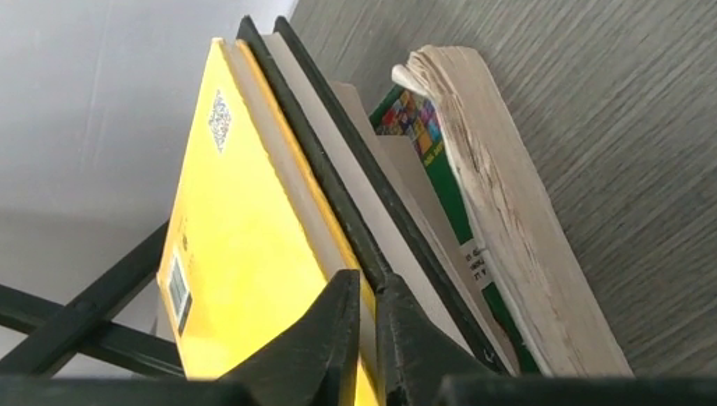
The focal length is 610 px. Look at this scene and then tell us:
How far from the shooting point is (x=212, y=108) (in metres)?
0.216

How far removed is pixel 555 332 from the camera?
7.44 inches

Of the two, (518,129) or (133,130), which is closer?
(518,129)

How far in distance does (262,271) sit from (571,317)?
101 mm

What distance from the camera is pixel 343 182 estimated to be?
0.176 metres

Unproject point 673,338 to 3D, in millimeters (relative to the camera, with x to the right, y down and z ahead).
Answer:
(98, 42, 183)

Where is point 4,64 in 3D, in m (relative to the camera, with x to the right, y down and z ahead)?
(-0.208, -0.081, 0.360)

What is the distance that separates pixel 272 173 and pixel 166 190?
36.4cm

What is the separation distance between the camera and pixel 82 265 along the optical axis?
0.568 meters

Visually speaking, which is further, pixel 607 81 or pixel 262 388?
pixel 607 81

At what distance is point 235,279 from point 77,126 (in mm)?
267

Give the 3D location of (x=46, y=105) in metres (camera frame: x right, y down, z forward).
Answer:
(-0.202, -0.063, 0.396)

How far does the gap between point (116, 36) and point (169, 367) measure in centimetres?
20.2

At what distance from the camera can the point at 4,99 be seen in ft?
1.249

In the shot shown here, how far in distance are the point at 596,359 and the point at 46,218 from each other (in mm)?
447

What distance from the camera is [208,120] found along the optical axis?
221 millimetres

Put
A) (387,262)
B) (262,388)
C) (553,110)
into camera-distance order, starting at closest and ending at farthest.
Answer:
(262,388)
(387,262)
(553,110)

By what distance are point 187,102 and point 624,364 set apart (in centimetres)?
34.5

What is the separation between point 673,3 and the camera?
17.8 cm

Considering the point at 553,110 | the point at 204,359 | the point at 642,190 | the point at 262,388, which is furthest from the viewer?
the point at 204,359

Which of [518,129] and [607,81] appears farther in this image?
[518,129]

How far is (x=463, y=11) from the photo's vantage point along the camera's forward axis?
25.0 cm

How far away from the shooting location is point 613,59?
7.67 inches
